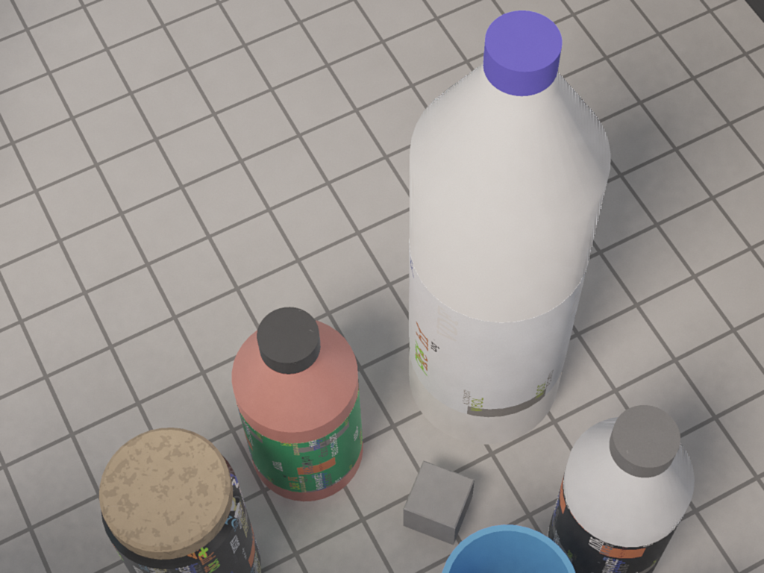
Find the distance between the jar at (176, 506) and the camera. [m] roughly 0.632 metres
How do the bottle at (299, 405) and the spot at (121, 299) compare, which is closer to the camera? the bottle at (299, 405)
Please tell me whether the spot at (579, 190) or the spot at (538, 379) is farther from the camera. the spot at (538, 379)
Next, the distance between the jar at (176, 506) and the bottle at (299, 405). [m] roughly 0.082 metres
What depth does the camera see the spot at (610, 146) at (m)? roughly 0.884 metres
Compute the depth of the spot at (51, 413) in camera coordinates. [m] roughly 0.803 metres
